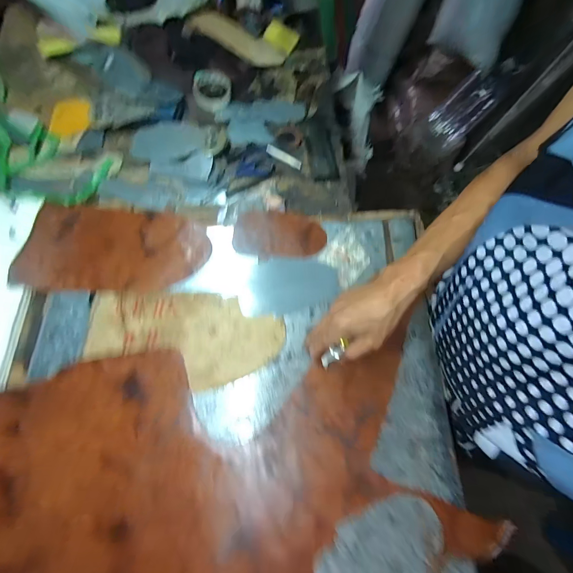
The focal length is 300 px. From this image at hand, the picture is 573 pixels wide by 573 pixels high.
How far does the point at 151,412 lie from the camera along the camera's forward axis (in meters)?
0.438

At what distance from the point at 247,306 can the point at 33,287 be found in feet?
1.205

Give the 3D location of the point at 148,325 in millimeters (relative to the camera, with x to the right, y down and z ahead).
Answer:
(-224, 63, 488)

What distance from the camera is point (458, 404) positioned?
36.2 cm

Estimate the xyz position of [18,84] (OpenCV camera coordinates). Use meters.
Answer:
(-0.644, -0.487, 0.721)

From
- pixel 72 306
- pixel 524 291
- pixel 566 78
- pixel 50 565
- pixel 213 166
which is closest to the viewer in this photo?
pixel 524 291

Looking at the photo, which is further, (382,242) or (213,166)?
(213,166)

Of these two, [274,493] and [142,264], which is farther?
[142,264]

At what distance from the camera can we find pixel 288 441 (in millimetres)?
417

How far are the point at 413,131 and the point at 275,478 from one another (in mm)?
1633

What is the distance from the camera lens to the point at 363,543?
0.379 m

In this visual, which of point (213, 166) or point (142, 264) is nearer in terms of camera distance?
point (142, 264)

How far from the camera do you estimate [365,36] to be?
159.3 cm

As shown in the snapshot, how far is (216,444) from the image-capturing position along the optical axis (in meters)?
0.420

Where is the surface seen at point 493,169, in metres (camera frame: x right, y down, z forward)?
(0.255, -0.144, 0.368)

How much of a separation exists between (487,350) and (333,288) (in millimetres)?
244

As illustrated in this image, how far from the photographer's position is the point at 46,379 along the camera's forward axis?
44.7cm

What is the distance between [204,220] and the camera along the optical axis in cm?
56.2

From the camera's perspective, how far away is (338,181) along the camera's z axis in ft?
1.997

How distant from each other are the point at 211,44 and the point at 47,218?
1.752 feet

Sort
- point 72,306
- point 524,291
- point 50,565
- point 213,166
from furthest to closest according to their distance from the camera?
point 213,166 > point 72,306 > point 50,565 > point 524,291

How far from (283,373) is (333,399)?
8.2 cm

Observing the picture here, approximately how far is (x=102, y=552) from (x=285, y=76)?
3.271 feet
